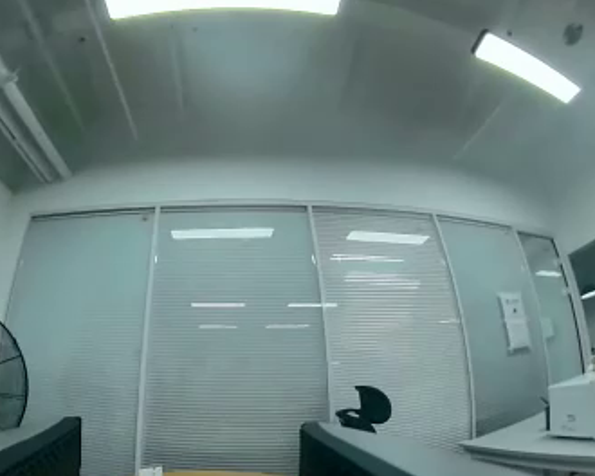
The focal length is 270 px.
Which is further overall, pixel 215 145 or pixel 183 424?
pixel 215 145

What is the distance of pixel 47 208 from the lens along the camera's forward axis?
1.522m

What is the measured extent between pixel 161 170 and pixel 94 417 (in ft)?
5.838

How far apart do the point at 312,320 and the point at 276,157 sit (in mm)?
1266

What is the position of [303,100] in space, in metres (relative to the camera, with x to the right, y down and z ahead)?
(0.109, -1.246, 2.523)

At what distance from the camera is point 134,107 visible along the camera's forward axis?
2.117 m

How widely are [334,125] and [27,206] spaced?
2.692m

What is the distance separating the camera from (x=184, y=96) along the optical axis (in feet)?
7.213

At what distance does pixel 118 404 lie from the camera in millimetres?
1070

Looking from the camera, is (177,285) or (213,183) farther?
(213,183)

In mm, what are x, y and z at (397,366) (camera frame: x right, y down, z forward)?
(656, 751, 1633)

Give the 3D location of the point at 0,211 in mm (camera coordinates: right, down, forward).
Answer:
(-2210, -349, 1321)

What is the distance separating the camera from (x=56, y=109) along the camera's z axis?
1.796m

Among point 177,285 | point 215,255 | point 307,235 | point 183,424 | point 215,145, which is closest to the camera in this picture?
point 183,424

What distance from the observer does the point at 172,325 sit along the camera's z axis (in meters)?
1.381

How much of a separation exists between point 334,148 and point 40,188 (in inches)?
96.78

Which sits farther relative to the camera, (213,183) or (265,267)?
(213,183)

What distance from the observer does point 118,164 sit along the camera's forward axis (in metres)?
1.842

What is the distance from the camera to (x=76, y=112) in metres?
1.783

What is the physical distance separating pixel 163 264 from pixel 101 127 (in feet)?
5.097

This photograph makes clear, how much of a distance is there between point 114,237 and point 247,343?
114.5 centimetres

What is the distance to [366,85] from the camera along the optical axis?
251.1cm

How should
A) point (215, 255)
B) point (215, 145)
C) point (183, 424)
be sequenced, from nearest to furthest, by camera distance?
point (183, 424), point (215, 255), point (215, 145)
